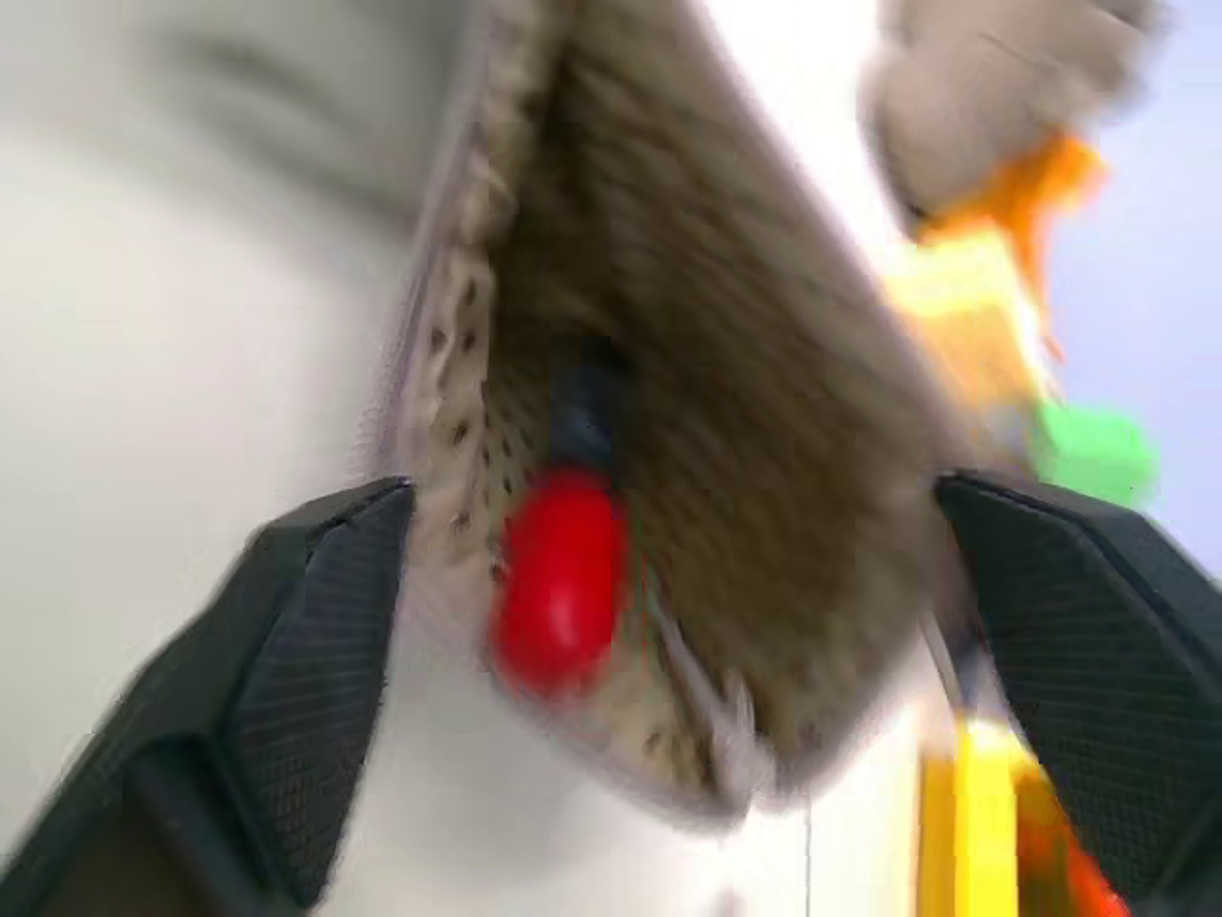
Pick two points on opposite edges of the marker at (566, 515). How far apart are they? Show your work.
Physical size ≈ 1.8 cm
Edges: (518, 508), (626, 525)
Size in pixels = √((626 - 518)² + (525 - 508)²) = 109 px
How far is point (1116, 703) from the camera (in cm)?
6.8
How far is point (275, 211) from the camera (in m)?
0.149
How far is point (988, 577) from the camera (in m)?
0.088
